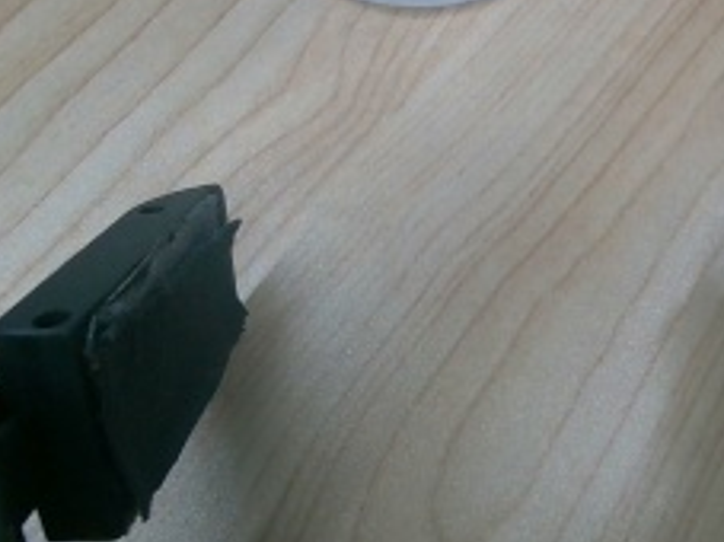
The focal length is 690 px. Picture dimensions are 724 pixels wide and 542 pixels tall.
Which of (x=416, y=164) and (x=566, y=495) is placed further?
(x=416, y=164)

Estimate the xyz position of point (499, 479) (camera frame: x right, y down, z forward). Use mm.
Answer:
(19, 28, 92)

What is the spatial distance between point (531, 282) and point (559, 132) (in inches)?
1.07

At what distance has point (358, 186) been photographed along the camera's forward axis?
0.111 metres

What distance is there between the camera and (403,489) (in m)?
0.093

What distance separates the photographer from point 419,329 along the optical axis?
0.332 ft

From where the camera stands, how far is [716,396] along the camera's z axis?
0.302ft

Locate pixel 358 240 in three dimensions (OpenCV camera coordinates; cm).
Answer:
(0.0, -0.5, 10.8)

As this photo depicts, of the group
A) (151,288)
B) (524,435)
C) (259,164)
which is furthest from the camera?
(259,164)

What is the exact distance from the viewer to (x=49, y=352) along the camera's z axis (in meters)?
0.064

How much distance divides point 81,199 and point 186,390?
5.1cm

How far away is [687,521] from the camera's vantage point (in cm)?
8.7

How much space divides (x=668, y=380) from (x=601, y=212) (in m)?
0.028

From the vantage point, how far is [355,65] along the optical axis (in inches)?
4.74

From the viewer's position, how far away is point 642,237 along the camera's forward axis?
0.102m

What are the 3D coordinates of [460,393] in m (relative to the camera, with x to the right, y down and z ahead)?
(0.014, 0.017, 0.097)

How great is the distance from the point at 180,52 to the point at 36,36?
27 mm

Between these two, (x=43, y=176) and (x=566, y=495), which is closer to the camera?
(x=566, y=495)

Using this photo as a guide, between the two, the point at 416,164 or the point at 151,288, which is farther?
the point at 416,164

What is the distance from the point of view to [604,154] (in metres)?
0.108

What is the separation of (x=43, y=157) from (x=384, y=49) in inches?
2.34

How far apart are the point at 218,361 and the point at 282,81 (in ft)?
0.170

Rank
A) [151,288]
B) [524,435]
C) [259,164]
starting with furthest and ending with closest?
[259,164], [524,435], [151,288]
